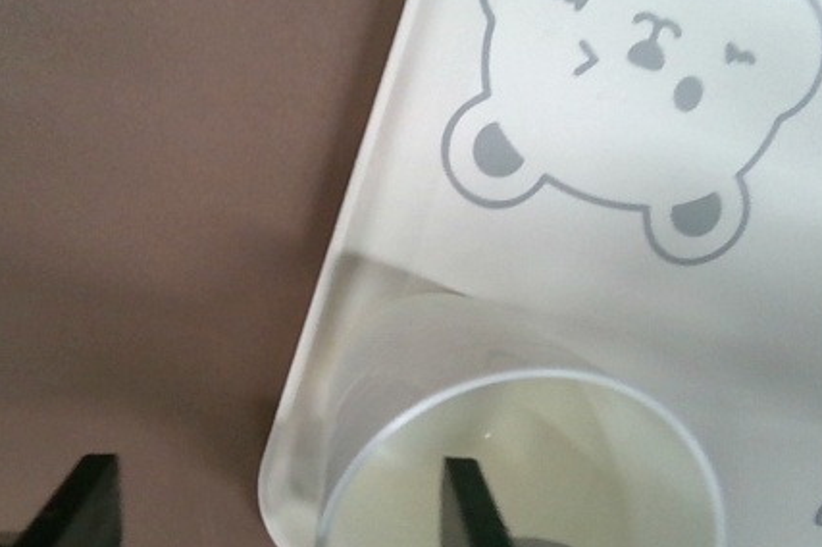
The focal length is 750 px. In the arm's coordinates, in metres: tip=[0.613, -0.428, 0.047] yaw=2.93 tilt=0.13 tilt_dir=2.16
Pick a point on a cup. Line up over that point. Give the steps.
Cup: pixel (591, 468)
Where the gripper would land: (273, 429)
Gap right in the image ≈ 0.080 m
Gap up in the image ≈ -0.004 m
Image right, in the arm's axes = (cos(yaw), sin(yaw)) = (cos(2.93), sin(2.93)) = (-0.978, 0.210)
Image up, in the arm's axes = (-sin(yaw), cos(yaw)) = (-0.210, -0.978)
Move = gap right × image right + gap up × image up = 0.080 × (-0.978, 0.210) + (-0.004) × (-0.210, -0.978) = (-0.077, 0.021) m
Goal = tip + move = (0.613, -0.428) + (-0.077, 0.021) = (0.536, -0.407) m
Distance to move = √((-0.077)² + 0.021²) = 0.080 m
Already lined up (within 0.02 m)? 0.080 ≥ 0.02, so no
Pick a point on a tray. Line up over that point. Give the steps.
Tray: pixel (651, 131)
Where the gripper would land: (273, 429)
Gap right in the image ≈ 0.108 m
Gap up in the image ≈ 0.078 m
Image right, in the arm's axes = (cos(yaw), sin(yaw)) = (cos(2.93), sin(2.93)) = (-0.978, 0.210)
Image up, in the arm's axes = (-sin(yaw), cos(yaw)) = (-0.210, -0.978)
Move = gap right × image right + gap up × image up = 0.108 × (-0.978, 0.210) + 0.078 × (-0.210, -0.978) = (-0.122, -0.054) m
Goal = tip + move = (0.613, -0.428) + (-0.122, -0.054) = (0.491, -0.482) m
Distance to move = √((-0.122)² + (-0.054)²) = 0.133 m
Already lined up (within 0.02 m)? 0.133 ≥ 0.02, so no
